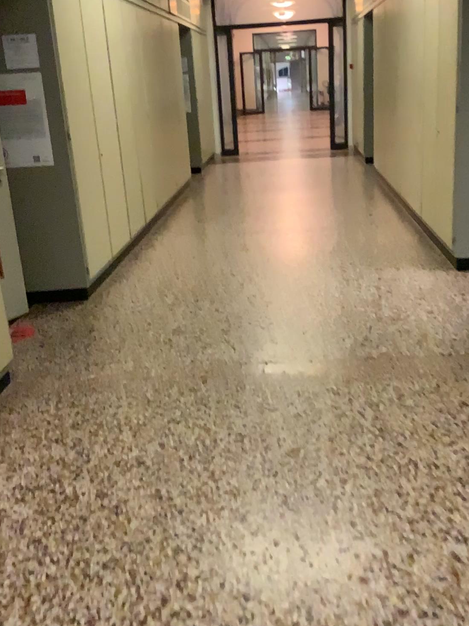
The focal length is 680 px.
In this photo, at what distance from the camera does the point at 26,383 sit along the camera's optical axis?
3587 millimetres

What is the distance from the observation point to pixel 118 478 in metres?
2.69

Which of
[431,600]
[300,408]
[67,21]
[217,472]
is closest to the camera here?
[431,600]

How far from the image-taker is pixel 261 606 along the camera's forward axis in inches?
79.5

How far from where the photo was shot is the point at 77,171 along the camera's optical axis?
454 centimetres

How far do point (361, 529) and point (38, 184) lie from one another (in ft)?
10.6

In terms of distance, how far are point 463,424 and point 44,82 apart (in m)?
3.26

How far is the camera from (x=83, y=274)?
4.77 m

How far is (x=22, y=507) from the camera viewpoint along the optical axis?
2.55m

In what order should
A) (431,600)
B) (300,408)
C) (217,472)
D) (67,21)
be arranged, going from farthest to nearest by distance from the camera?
(67,21) → (300,408) → (217,472) → (431,600)

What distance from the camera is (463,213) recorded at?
461 cm

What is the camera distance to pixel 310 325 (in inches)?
162

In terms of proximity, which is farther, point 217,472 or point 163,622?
point 217,472

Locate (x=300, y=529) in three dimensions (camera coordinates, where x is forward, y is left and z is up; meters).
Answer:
(2.33, -0.22, -0.73)

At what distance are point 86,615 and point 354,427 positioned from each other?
1.37 meters

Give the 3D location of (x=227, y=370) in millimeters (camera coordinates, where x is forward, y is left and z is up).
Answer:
(3606, 39, -300)

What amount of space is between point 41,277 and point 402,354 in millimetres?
2529

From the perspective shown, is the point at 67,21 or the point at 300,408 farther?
the point at 67,21

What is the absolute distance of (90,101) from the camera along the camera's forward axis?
4770mm

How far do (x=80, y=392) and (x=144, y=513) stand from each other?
112 cm

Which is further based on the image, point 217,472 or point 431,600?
point 217,472

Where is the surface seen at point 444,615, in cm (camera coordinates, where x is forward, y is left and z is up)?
(193, -58, -84)

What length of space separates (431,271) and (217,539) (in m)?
3.20
